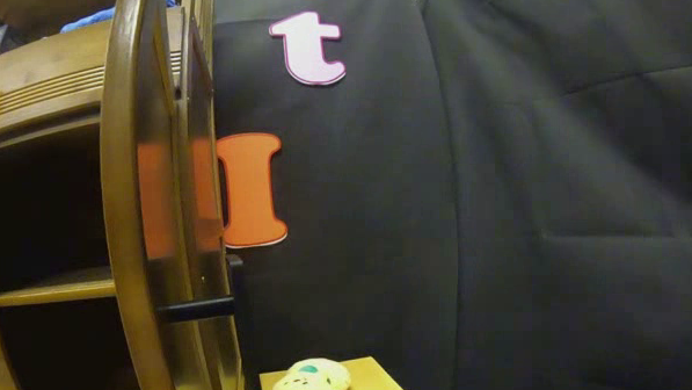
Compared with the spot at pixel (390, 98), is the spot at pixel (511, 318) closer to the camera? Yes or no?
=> yes
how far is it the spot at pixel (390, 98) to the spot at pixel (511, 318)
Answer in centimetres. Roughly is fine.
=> around 77 centimeters
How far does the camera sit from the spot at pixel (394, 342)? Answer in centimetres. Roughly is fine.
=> around 100 centimeters
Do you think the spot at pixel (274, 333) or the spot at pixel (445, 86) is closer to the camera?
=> the spot at pixel (274, 333)
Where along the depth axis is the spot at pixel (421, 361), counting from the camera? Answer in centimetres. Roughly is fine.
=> around 97 centimeters
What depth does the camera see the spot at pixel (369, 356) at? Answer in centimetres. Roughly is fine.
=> around 99 centimeters
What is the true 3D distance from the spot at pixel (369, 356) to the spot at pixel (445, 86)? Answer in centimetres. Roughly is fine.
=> around 97 centimeters
